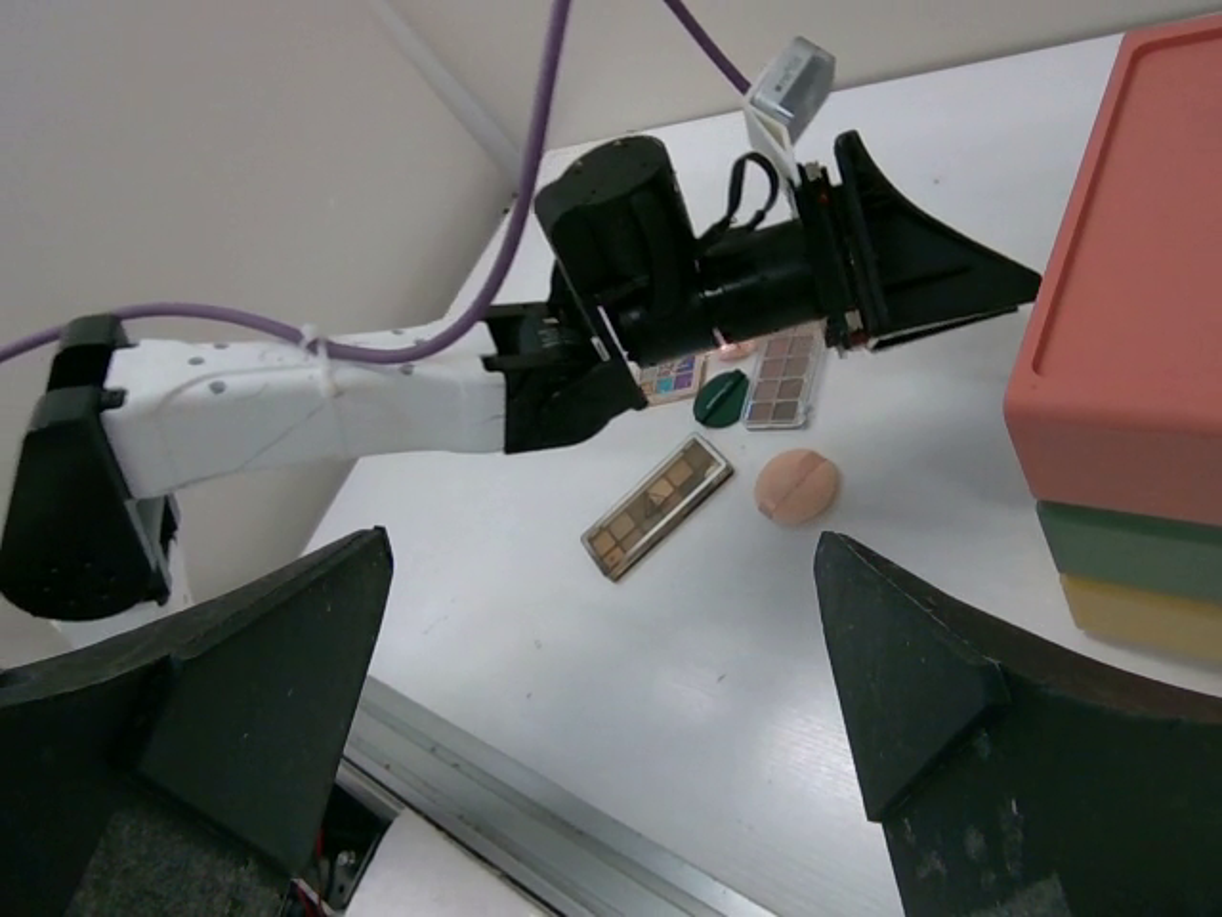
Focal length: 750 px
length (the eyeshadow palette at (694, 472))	12.6 centimeters
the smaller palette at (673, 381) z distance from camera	65.6 centimeters
